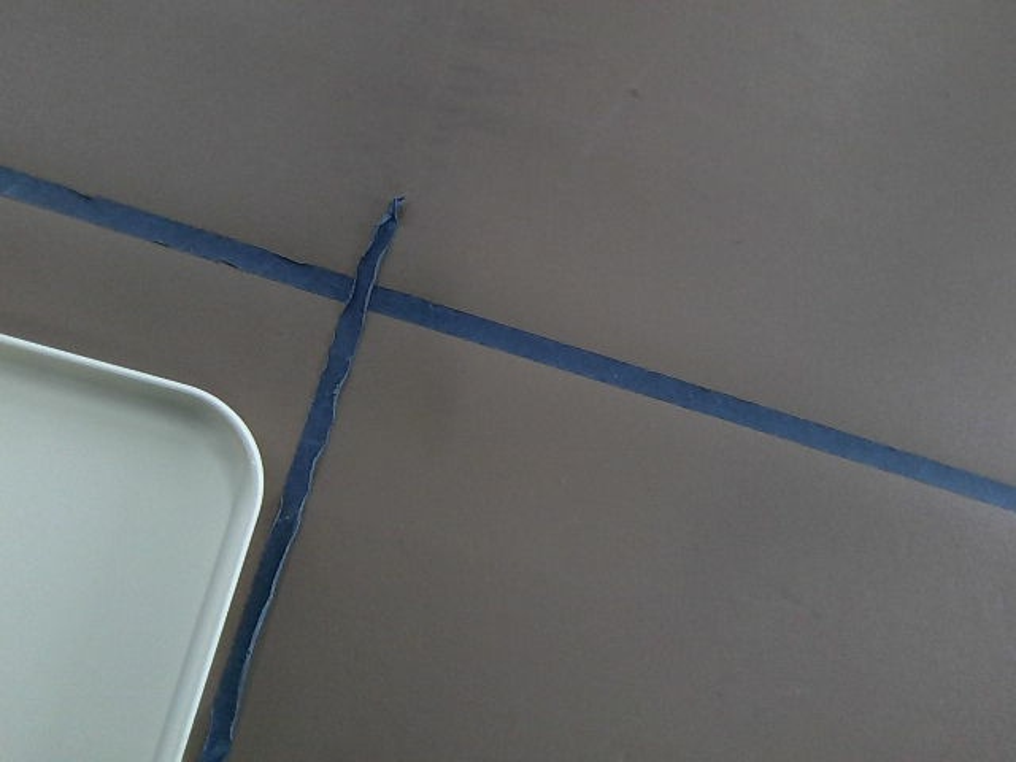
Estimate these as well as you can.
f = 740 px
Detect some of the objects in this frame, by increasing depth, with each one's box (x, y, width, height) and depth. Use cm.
- white plastic tray: [0, 335, 264, 427]; 25.1 cm
- blue tape strip: [0, 167, 1016, 343]; 25.7 cm
- blue tape strip: [200, 198, 202, 564]; 26.6 cm

